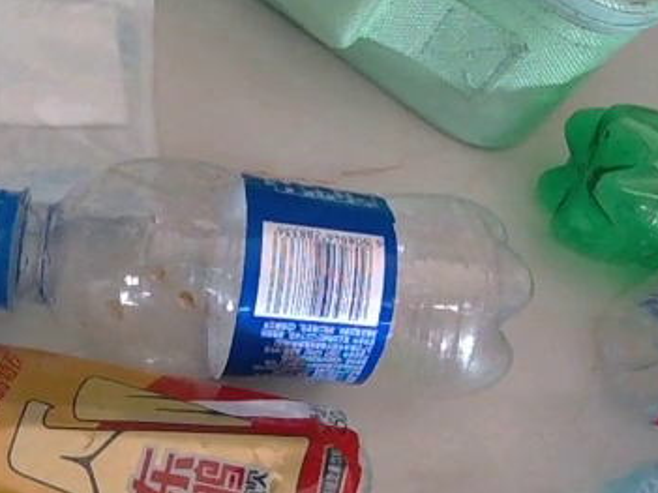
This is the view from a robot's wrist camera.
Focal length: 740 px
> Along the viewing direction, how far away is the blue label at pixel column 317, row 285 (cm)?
18.9 centimeters.
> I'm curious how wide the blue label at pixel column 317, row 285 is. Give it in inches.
Probably around 1.6 inches.
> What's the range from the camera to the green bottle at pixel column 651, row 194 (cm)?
The depth is 26.5 centimeters.
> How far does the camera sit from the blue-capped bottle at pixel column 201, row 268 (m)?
The blue-capped bottle at pixel column 201, row 268 sits about 0.180 meters away.
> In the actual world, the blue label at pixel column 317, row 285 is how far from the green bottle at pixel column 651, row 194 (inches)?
Roughly 5.5 inches.
